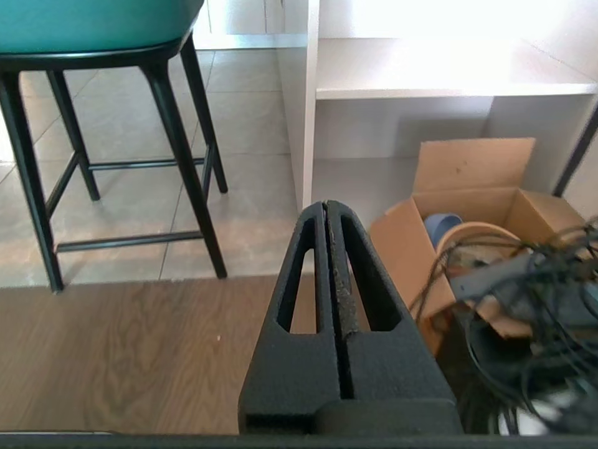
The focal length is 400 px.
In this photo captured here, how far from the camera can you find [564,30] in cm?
84.7

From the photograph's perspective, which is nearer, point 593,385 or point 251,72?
point 593,385

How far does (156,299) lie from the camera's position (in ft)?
3.13

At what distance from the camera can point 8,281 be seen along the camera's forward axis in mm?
990

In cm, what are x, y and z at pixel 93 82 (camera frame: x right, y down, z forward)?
(-103.4, -71.4, 200.1)

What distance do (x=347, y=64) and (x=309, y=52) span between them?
0.561ft

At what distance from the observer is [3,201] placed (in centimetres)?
124.3

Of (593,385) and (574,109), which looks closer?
(593,385)

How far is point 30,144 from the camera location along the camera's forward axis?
77.7 cm

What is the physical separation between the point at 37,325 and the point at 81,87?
1476 mm

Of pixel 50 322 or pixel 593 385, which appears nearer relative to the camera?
pixel 593 385

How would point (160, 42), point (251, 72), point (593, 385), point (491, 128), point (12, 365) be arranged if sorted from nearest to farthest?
1. point (593, 385)
2. point (160, 42)
3. point (12, 365)
4. point (491, 128)
5. point (251, 72)

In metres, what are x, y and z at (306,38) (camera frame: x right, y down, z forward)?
(0.012, -0.321, 0.693)

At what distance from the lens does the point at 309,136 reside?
2.587 ft

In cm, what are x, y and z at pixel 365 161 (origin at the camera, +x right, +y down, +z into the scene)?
(19.9, -18.6, 120.1)

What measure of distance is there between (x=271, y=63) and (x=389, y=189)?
143.3cm

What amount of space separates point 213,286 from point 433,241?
52.7cm

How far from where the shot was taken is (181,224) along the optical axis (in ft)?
3.83

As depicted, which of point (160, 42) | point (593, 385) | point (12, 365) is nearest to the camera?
point (593, 385)

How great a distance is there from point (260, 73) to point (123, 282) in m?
1.47

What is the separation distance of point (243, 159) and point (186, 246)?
1.526 feet

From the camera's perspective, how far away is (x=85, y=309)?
3.051 feet

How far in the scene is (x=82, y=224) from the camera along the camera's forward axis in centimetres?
116.5
